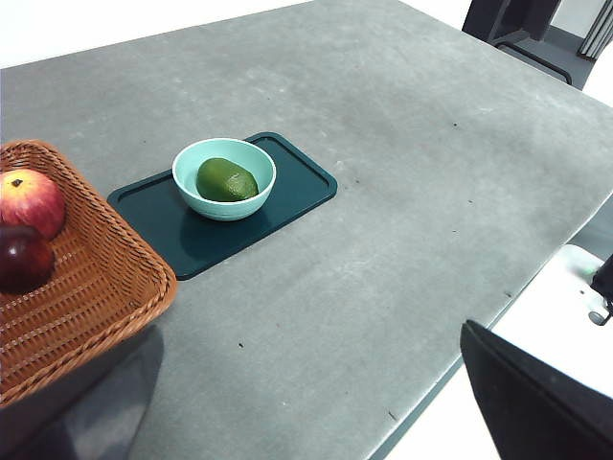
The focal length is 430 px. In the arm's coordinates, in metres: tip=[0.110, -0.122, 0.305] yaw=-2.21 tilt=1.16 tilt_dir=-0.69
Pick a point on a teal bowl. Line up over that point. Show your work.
Teal bowl: at (192, 186)
Where the gripper would land: below the image
Error right in the image ≈ -0.123 m
Error up in the image ≈ 0.356 m
Image right, in the arm's axes = (cos(yaw), sin(yaw)) = (cos(-2.21), sin(-2.21)) = (-0.597, -0.803)
Image up, in the arm's axes = (-sin(yaw), cos(yaw)) = (0.803, -0.597)
Move = error right × image right + error up × image up = -0.123 × (-0.597, -0.803) + 0.356 × (0.803, -0.597) = (0.359, -0.114) m
New position = tip + move = (0.110, -0.122) + (0.359, -0.114) = (0.469, -0.236) m
Distance to move = √(0.359² + (-0.114)²) = 0.377 m
Lined up to begin with (within 0.02 m)? 0.377 ≥ 0.02, so no
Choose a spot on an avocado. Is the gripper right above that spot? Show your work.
Avocado: at (226, 180)
Where the gripper would land: below the image
Error right in the image ≈ -0.081 m
Error up in the image ≈ 0.346 m
Image right, in the arm's axes = (cos(yaw), sin(yaw)) = (cos(-2.21), sin(-2.21)) = (-0.597, -0.803)
Image up, in the arm's axes = (-sin(yaw), cos(yaw)) = (0.803, -0.597)
Move = error right × image right + error up × image up = -0.081 × (-0.597, -0.803) + 0.346 × (0.803, -0.597) = (0.326, -0.142) m
New position = tip + move = (0.110, -0.122) + (0.326, -0.142) = (0.436, -0.264) m
Distance to move = √(0.326² + (-0.142)²) = 0.356 m
Lined up (within 0.02 m)? 0.356 ≥ 0.02, so no
